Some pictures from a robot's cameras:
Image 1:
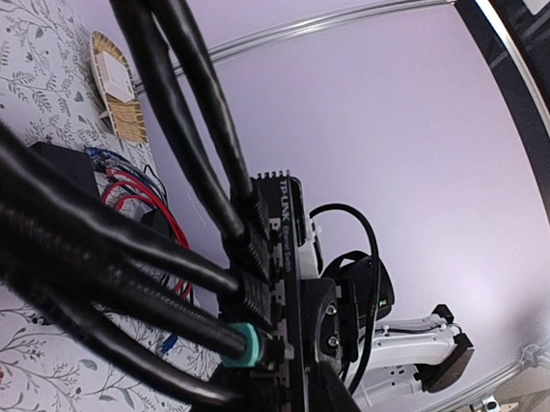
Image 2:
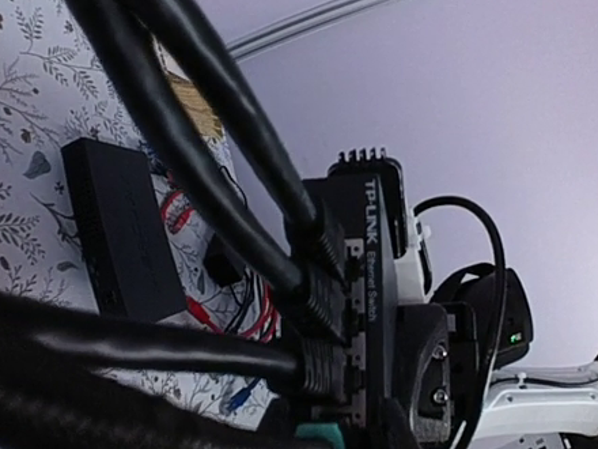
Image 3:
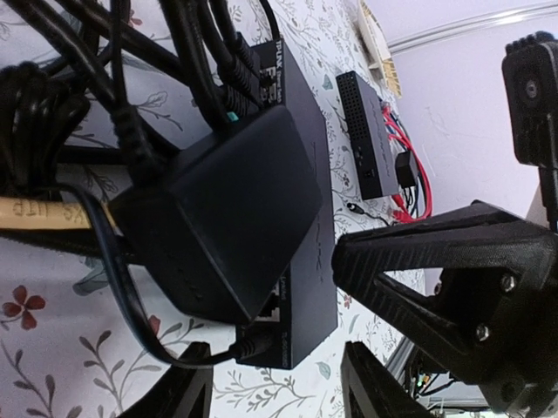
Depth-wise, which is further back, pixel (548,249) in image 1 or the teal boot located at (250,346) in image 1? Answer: pixel (548,249) in image 1
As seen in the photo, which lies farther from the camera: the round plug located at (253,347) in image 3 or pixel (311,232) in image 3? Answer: pixel (311,232) in image 3
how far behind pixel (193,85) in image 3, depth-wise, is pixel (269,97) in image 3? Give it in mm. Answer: 55 mm
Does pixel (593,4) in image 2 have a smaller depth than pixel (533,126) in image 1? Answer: yes
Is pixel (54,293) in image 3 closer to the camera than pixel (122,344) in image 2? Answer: no
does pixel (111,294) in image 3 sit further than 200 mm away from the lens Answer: no
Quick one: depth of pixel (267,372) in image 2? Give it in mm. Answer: 76 mm
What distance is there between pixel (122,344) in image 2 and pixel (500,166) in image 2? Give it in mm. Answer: 765 mm
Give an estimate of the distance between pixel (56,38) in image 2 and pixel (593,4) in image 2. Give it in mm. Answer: 888 mm
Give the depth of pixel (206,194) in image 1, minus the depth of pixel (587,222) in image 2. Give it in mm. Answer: -598 mm
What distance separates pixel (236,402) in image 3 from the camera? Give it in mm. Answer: 139 mm
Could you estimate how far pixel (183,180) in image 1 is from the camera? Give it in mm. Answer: 749 mm
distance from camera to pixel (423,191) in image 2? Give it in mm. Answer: 748 mm
